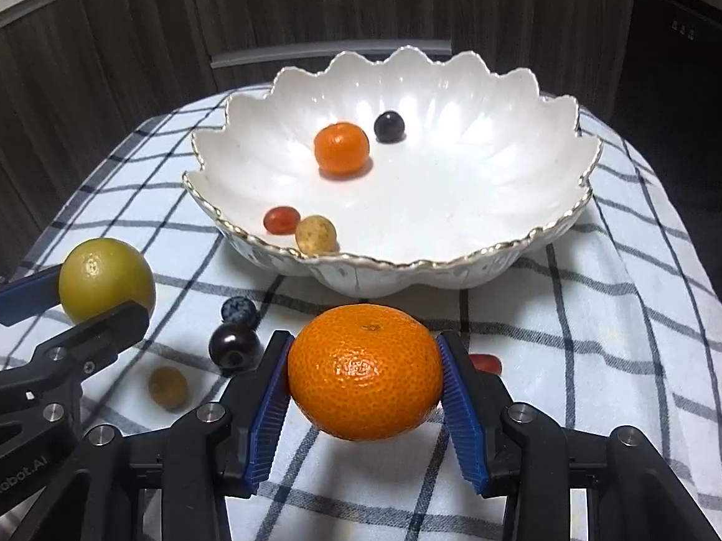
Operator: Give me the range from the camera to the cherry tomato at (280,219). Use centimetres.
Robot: Close to 24cm.
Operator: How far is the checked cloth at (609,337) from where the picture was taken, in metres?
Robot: The camera is 0.18m from the checked cloth at (609,337).
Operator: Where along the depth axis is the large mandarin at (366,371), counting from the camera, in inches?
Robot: It's roughly 4in from the lens.
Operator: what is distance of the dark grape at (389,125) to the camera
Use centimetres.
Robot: 32cm from the camera.
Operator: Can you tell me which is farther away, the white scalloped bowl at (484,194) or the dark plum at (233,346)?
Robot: The white scalloped bowl lies farther out.
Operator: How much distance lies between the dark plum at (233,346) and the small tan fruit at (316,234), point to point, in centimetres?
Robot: Around 8cm.
